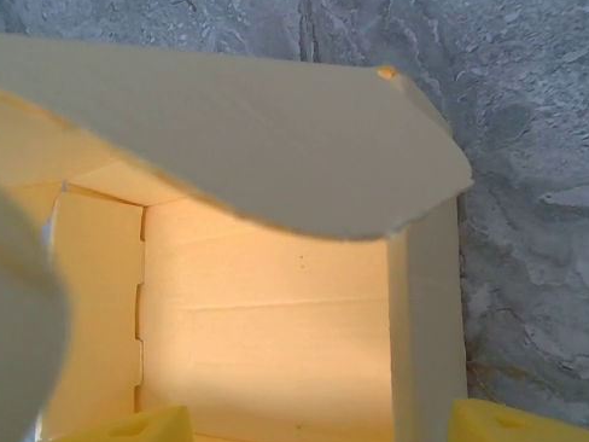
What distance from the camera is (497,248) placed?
0.131 m

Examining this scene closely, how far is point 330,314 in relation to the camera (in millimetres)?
158

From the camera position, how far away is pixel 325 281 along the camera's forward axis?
6.34 inches

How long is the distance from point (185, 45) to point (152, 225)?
0.293ft

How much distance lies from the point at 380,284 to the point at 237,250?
63mm

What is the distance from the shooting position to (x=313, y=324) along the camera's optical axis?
0.528 feet

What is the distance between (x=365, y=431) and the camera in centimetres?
14.3

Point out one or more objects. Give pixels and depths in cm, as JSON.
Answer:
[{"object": "paper box", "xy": [270, 342], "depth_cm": 17.0}]

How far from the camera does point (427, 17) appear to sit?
156mm

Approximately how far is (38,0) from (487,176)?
340mm

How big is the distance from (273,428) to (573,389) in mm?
98

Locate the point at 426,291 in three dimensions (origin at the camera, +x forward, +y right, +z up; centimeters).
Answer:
(11.1, 3.2, -1.7)

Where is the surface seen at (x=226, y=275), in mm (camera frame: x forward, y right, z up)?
(187, -27, -22)

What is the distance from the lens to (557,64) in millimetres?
130

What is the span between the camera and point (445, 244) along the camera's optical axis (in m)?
0.126

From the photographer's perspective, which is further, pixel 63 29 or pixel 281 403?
pixel 63 29

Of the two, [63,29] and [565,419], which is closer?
[565,419]

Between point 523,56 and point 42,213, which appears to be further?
point 42,213
